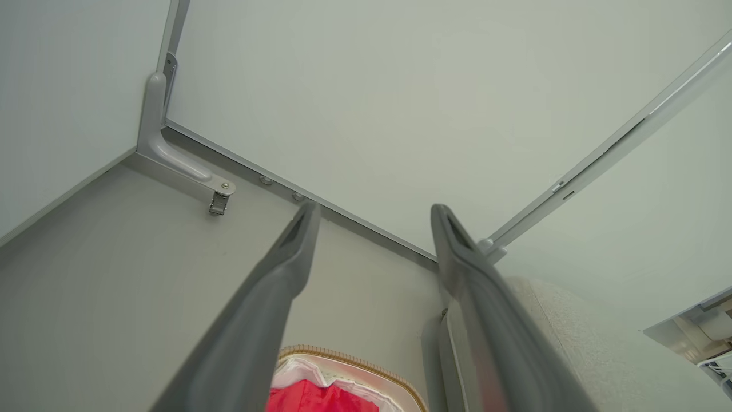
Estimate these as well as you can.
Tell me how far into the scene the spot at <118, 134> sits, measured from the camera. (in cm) 48.5cm
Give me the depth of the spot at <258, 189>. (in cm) 80.0cm
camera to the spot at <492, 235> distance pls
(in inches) 34.4in
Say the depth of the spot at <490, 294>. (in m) 0.068m
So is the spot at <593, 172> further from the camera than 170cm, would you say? No
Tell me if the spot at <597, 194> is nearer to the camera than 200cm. Yes
